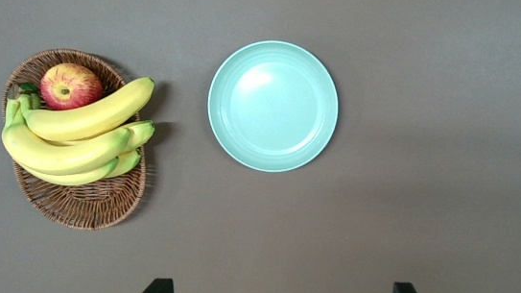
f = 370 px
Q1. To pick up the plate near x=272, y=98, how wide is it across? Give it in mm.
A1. 196 millimetres.

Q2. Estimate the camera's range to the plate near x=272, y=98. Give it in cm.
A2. 58.2 centimetres.

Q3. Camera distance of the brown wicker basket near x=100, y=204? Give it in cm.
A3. 61.0 centimetres.

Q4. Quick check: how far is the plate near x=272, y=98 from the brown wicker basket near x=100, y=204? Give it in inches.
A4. 13.2 inches.

